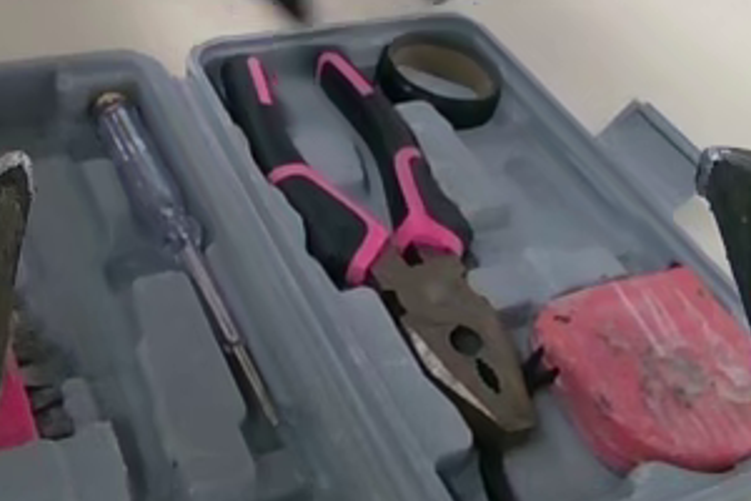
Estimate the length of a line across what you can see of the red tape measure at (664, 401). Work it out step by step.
True size ≈ 5.4 cm
Edges: (624, 280), (687, 470)
Apparent size = sqrt((687 - 624)^2 + (470 - 280)^2) = 200 px
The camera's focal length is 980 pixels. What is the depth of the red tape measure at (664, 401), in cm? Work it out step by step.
Depth = focal length * true size / apparent size = 980 * 5.4 / 200 = 26.5 cm
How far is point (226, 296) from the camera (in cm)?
25.6
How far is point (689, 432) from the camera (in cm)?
23.4
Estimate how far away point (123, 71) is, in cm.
32.1
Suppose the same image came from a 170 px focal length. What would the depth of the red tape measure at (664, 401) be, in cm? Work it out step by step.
Depth = focal length * true size / apparent size = 170 * 5.4 / 200 = 4.6 cm
